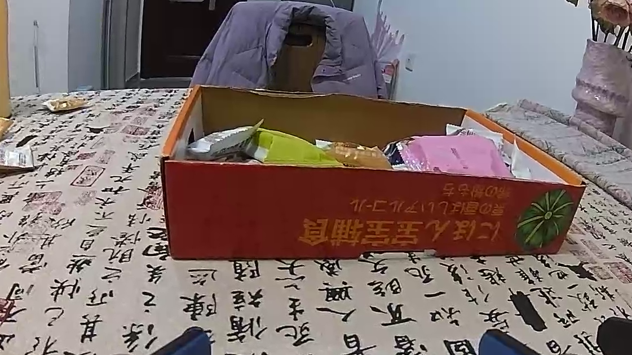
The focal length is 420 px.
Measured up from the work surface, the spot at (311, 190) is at 0.054 meters.
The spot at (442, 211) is 0.041 meters above the work surface.
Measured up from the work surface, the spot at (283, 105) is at 0.050 meters.
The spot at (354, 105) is 0.055 meters above the work surface.
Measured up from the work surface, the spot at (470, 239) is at 0.016 meters.
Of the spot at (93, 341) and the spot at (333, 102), the spot at (93, 341) is lower.
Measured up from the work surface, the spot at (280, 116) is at 0.037 meters.
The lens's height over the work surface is 0.164 meters.
